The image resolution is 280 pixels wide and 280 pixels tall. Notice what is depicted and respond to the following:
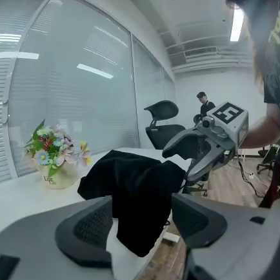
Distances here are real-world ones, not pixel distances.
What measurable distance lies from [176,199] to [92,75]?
897 mm

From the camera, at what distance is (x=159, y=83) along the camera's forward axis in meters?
1.75

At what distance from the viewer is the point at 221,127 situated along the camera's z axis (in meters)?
0.17

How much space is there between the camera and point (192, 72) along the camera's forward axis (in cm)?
256.0

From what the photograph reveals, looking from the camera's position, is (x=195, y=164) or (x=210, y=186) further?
(x=210, y=186)

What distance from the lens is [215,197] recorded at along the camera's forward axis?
99.1 centimetres

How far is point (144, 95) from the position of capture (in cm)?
127.3

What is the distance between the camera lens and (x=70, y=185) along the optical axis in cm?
24.9

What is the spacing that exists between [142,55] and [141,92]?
2.248 ft

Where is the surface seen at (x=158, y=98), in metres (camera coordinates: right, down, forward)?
(0.333, -0.759, 1.680)

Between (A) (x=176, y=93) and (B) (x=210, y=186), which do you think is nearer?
(B) (x=210, y=186)

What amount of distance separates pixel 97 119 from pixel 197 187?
1.22 m

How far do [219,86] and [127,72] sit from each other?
9.505ft

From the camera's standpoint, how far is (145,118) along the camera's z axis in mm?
1283

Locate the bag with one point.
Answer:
[135, 192]

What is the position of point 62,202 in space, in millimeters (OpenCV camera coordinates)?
(-187, 149, 168)

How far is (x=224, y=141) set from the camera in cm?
16.0

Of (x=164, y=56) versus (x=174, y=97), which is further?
(x=174, y=97)
